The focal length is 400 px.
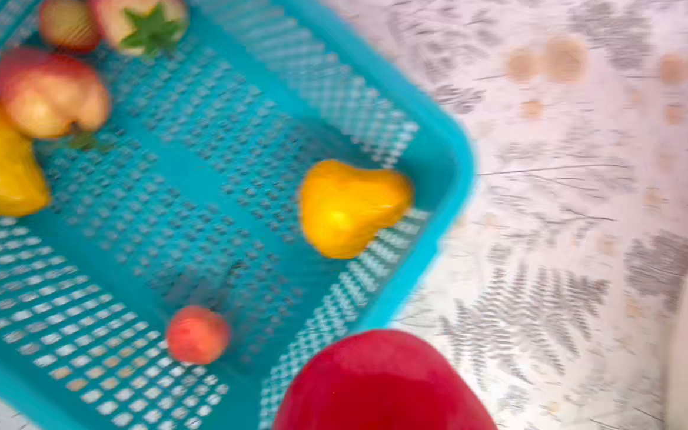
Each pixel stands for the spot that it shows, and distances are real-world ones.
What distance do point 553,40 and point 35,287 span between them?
0.438 m

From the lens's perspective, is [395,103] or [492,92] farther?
[492,92]

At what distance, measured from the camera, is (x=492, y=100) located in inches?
13.28

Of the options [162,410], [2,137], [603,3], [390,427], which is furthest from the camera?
[603,3]

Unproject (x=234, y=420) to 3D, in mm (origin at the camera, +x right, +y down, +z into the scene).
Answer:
(-73, 133, 283)

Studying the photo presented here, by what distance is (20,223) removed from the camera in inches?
12.96

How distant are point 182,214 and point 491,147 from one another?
263 millimetres

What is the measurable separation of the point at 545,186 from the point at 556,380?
16.0 centimetres

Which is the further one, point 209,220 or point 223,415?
point 209,220

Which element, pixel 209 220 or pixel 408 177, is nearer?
pixel 408 177

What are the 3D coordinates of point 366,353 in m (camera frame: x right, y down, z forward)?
(0.005, 0.027, 0.081)

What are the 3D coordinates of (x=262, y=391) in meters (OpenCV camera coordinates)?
(-0.061, 0.129, 0.316)

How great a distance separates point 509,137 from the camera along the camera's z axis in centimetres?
33.5

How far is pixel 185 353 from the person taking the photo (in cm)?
29.0

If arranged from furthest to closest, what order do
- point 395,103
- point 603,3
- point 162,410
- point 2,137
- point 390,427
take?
1. point 603,3
2. point 2,137
3. point 162,410
4. point 395,103
5. point 390,427

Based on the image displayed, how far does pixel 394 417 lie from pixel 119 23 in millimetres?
319

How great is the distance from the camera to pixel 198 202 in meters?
0.336

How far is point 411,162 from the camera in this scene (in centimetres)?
27.4

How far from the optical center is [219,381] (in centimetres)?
31.0

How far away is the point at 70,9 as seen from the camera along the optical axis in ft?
1.019

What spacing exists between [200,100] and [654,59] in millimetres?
406

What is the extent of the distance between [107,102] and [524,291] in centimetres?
35.8

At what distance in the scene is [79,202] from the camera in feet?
1.113
